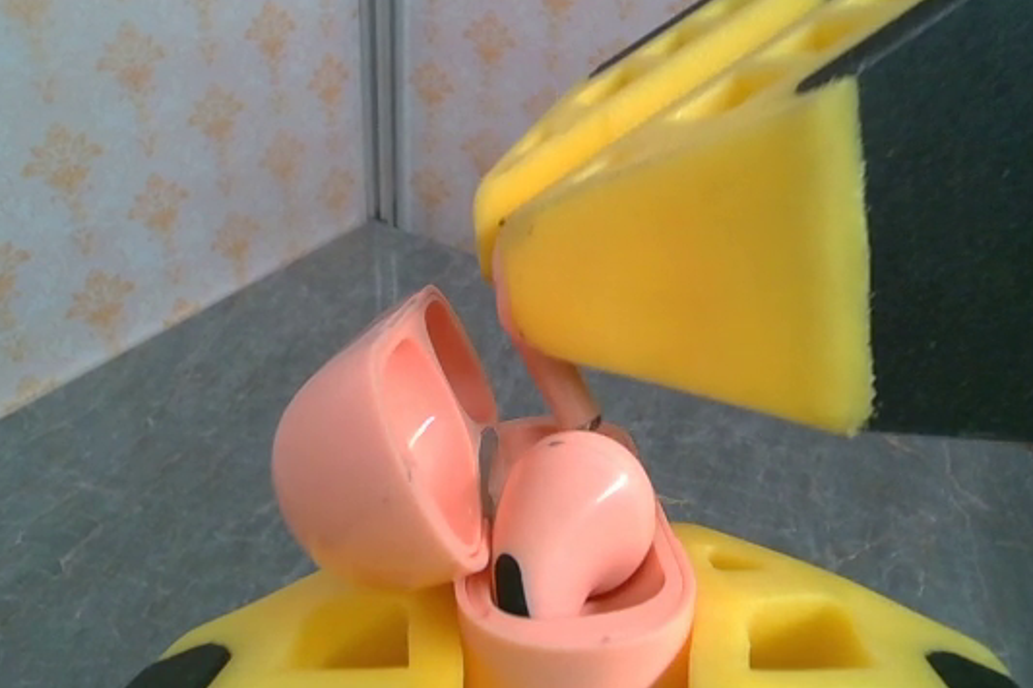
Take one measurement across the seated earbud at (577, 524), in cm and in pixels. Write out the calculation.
Actual span ≈ 1.4 cm
Opposite edges: (495, 524), (656, 524)
Span in the image = 656 − 495 = 161 px
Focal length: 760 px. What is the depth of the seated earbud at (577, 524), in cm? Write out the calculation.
Depth = focal length × actual span ÷ span in the image = 760 × 1.4 ÷ 161 = 6.6 cm
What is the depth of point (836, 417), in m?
0.074
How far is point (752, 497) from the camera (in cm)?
55.8
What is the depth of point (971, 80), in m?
0.067
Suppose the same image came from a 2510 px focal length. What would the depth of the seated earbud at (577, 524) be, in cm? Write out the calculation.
Depth = focal length × actual span ÷ span in the image = 2510 × 1.4 ÷ 161 = 21.8 cm
